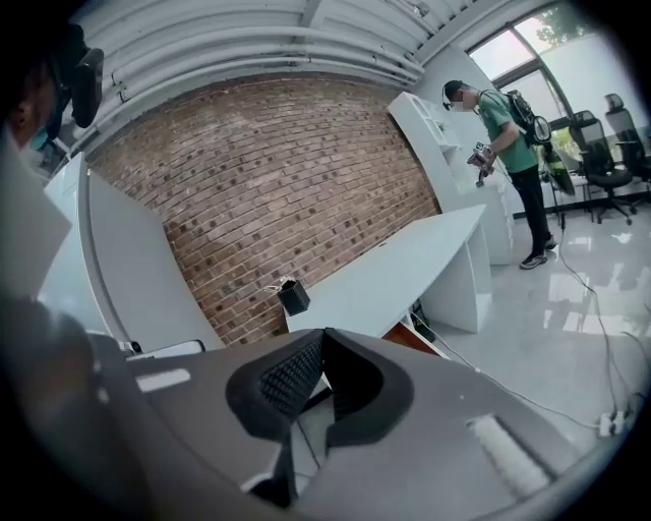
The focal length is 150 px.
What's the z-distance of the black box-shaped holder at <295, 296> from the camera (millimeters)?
That's 599 mm.
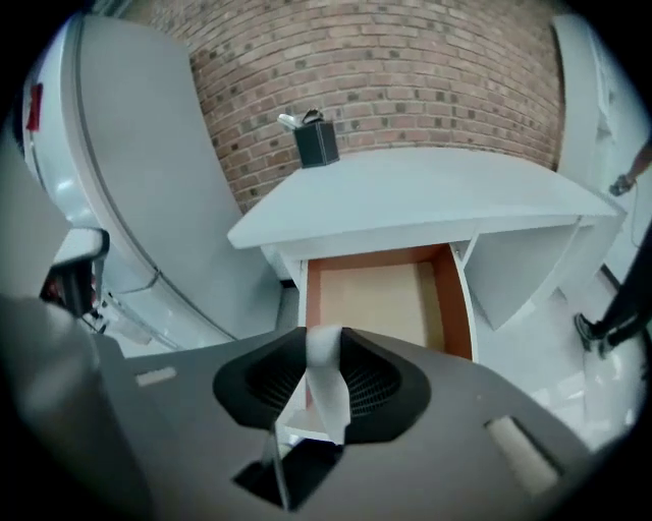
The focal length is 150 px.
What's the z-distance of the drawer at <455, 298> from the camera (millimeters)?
That's 230 mm.
